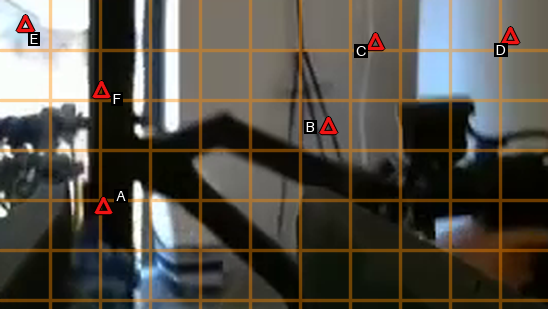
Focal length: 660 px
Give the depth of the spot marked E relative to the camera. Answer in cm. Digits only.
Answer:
328
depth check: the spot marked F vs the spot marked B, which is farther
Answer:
spot marked B
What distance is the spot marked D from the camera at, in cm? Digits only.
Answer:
298
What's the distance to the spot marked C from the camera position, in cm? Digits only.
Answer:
393
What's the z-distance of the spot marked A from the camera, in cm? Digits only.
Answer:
58
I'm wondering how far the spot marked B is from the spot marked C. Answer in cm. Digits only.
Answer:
55
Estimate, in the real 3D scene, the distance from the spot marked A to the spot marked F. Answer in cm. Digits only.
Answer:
10
